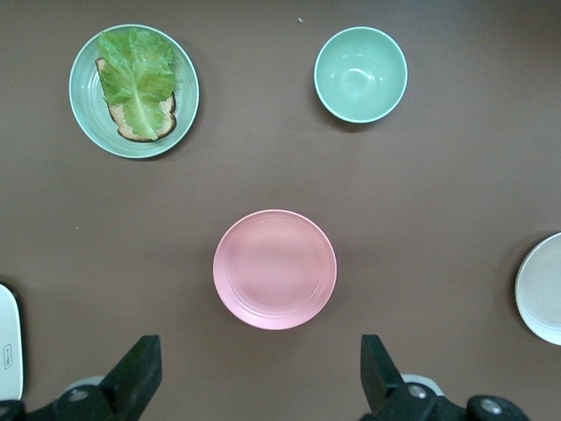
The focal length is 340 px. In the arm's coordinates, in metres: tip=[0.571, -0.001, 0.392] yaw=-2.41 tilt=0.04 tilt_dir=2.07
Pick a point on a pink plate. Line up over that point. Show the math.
Pink plate: pixel (275, 265)
Where the gripper would land: (279, 221)
Error right in the image ≈ -0.008 m
Error up in the image ≈ -0.073 m
Image right, in the arm's axes = (cos(yaw), sin(yaw)) = (cos(-2.41), sin(-2.41)) = (-0.744, -0.668)
Image up, in the arm's axes = (-sin(yaw), cos(yaw)) = (0.668, -0.744)
Move = error right × image right + error up × image up = -0.008 × (-0.744, -0.668) + (-0.073) × (0.668, -0.744) = (-0.043, 0.060) m
Target = tip + move = (0.571, -0.001) + (-0.043, 0.060) = (0.528, 0.059) m
Distance to move = √((-0.043)² + 0.060²) = 0.074 m
Lined up before the move (within 0.02 m)? 0.074 ≥ 0.02, so no
